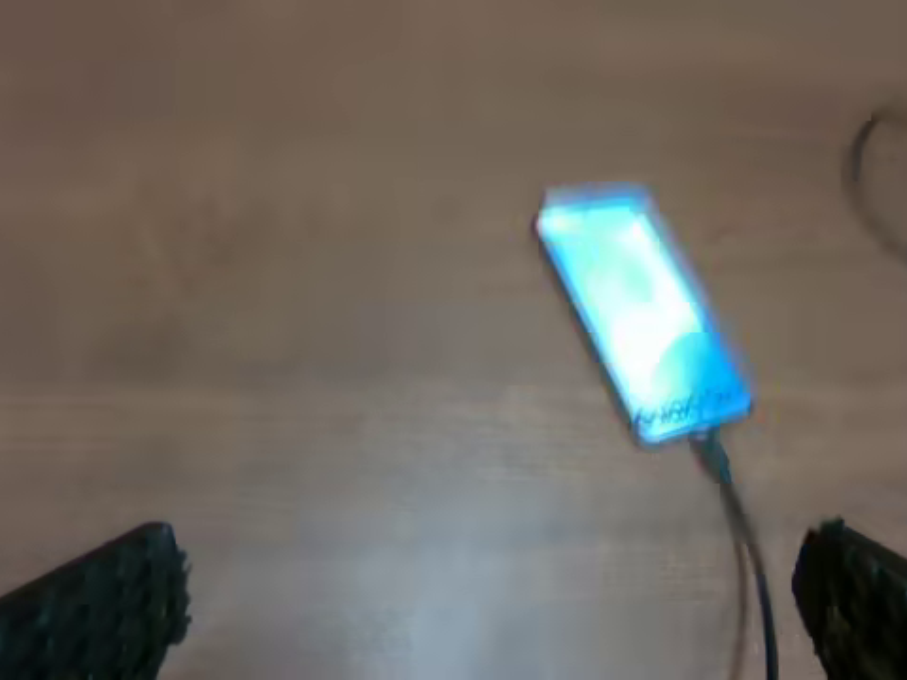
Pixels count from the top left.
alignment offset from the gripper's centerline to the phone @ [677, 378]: 4.3 in to the right / 3.7 in down.
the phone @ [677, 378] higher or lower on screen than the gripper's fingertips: Higher.
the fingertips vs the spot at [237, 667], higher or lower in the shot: Higher.
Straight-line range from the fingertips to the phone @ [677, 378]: 10.4 in.
